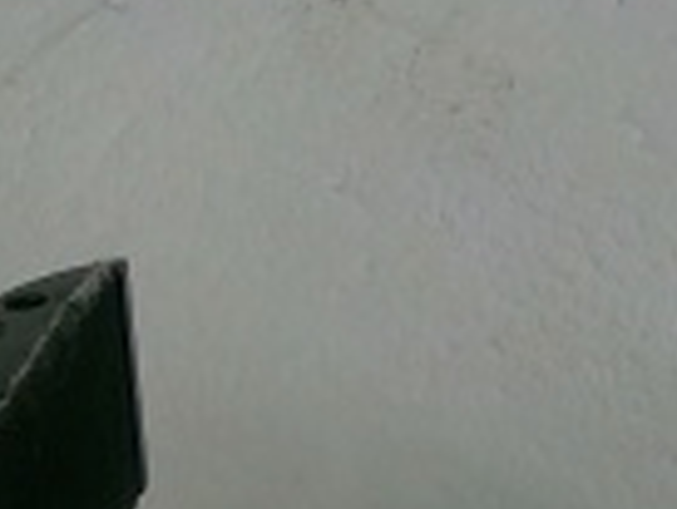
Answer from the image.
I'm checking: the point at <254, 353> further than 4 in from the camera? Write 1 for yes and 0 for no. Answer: 1
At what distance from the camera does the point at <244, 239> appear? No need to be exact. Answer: 6 in from the camera.
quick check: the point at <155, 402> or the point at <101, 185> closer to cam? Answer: The point at <155, 402> is the nearer one.
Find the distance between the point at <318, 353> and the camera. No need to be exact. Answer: Somewhere near 6 in.
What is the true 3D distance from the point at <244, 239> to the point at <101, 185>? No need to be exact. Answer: ~1 in
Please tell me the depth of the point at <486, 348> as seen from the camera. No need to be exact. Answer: It's 6 in away.
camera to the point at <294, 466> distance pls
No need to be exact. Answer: 6 in from the camera.
